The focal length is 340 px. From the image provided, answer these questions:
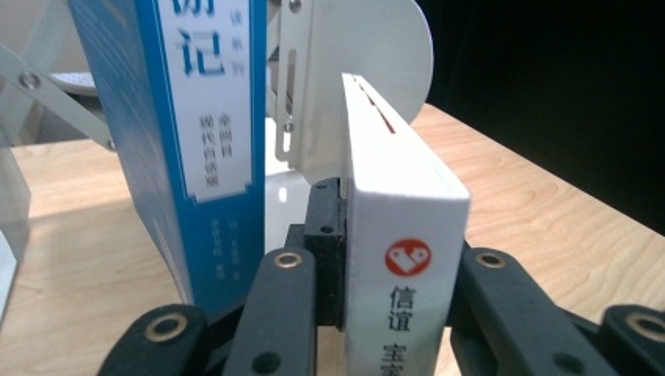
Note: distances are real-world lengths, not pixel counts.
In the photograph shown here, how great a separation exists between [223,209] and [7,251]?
208 millimetres

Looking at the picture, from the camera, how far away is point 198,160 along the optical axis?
0.094m

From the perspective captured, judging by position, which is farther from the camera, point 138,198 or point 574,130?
point 574,130

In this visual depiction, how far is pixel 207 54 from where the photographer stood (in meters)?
0.080

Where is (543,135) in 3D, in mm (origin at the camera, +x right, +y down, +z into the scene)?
(635, -159, 1021)

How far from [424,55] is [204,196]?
13.1cm

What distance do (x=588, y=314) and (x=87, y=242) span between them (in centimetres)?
35.5

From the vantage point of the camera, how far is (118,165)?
1.006 feet

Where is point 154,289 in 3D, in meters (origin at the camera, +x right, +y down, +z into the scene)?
(-0.111, 0.063, 0.210)

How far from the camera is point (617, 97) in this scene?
0.830 m

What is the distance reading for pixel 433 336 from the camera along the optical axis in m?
0.072

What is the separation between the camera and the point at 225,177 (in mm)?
101

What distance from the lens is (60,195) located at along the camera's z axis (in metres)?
0.265

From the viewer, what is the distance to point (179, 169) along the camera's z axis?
0.305 feet

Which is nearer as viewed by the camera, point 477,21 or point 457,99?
point 477,21

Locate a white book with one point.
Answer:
[403, 235]

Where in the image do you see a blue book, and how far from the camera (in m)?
(195, 133), 0.089 m

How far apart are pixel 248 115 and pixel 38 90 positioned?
201mm

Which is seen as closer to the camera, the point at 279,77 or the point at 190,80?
the point at 190,80
